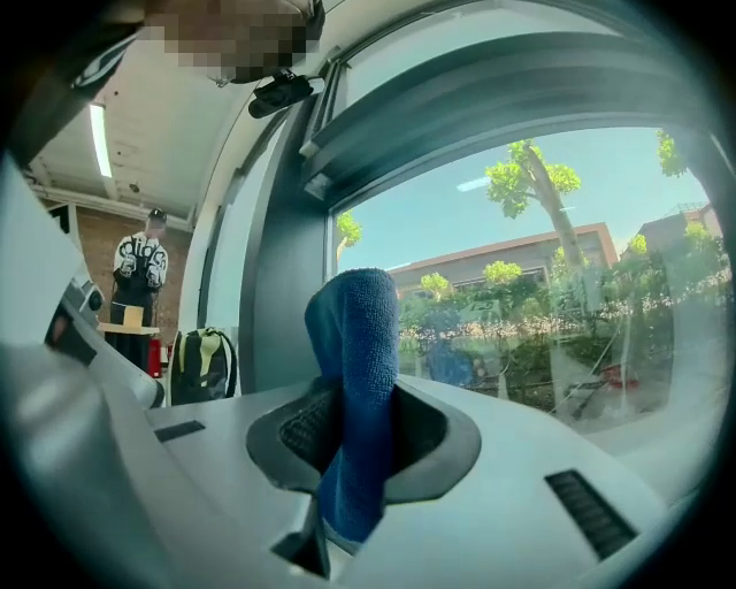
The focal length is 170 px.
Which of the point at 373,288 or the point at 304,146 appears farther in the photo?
the point at 304,146

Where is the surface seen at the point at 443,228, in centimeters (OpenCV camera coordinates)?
(10.5, -8.7, 22.4)

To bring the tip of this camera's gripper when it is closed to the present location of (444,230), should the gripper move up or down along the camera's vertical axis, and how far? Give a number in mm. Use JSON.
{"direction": "up", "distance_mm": 136}

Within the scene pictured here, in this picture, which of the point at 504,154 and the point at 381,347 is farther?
the point at 504,154

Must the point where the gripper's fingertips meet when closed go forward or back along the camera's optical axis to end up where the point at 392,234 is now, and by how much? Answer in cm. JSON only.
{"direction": "forward", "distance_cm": 16.1}

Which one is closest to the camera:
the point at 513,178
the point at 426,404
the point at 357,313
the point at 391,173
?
the point at 426,404

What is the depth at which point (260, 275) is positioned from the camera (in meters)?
0.204

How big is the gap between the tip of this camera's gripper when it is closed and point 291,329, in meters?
0.157

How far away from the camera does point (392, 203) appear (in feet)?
0.888

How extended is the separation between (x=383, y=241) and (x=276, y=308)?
0.626 feet

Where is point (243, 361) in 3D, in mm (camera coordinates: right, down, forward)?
(-175, 101, 202)

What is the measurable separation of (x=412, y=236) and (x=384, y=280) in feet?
0.581

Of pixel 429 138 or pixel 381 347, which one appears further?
pixel 429 138

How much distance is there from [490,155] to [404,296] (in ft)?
0.808

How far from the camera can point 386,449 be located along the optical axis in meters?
0.074

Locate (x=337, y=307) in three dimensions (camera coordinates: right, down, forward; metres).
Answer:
(-0.018, 0.010, 0.100)

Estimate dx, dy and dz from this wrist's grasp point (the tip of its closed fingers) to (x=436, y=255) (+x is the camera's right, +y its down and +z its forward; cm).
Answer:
(10.0, -10.0, 12.1)

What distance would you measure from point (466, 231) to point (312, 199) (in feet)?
0.876

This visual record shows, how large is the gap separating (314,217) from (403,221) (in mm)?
158

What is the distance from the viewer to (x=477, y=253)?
7.77 inches

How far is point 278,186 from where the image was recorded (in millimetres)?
239

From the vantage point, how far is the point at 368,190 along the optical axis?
28.3 cm

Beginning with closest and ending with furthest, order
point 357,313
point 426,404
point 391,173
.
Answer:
point 426,404 → point 357,313 → point 391,173

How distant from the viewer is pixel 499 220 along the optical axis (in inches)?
7.17

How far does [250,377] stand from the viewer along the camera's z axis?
7.12 inches

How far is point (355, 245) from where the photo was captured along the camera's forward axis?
0.993 ft

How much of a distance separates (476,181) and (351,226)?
0.220 metres
